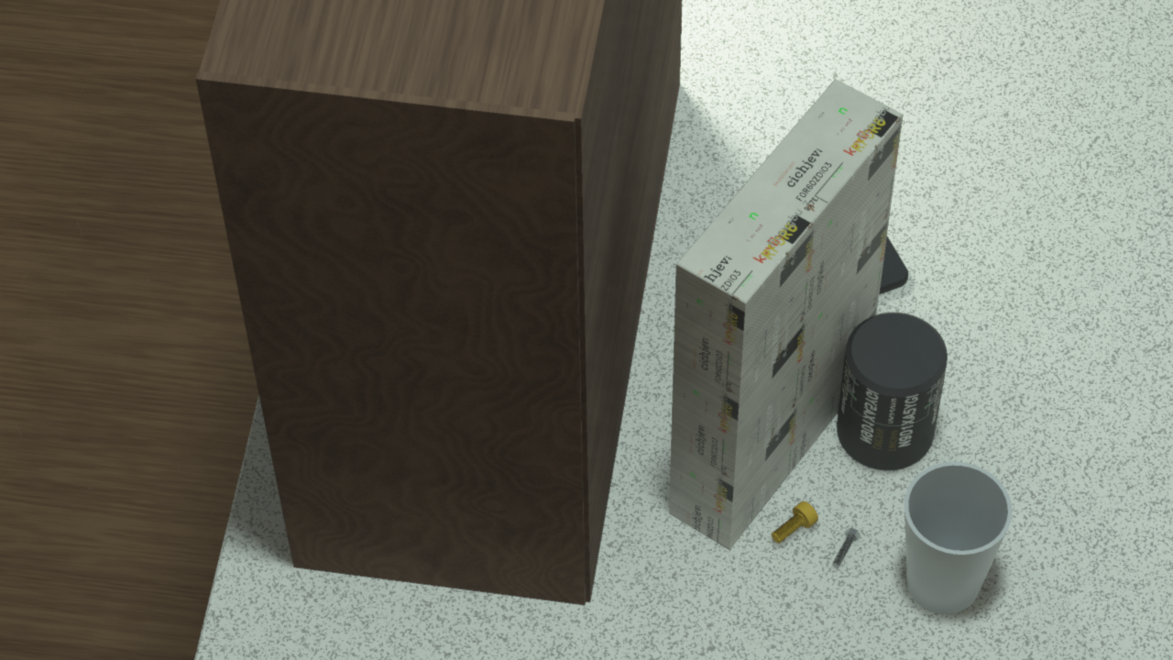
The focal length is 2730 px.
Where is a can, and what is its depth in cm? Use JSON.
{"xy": [891, 390], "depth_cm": 196.0}
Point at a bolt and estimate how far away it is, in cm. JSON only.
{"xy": [846, 545], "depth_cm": 200.4}
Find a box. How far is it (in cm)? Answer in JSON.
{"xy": [777, 310], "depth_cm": 181.5}
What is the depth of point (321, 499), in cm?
191.7
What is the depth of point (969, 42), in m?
2.286
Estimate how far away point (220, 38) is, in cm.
156.3
